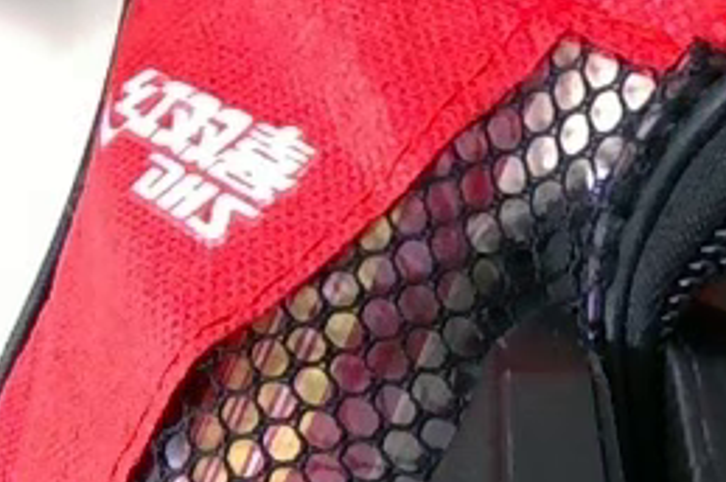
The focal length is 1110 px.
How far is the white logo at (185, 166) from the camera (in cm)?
12.0
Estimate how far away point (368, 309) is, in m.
0.10
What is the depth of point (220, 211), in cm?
11.3
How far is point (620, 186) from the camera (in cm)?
8.8
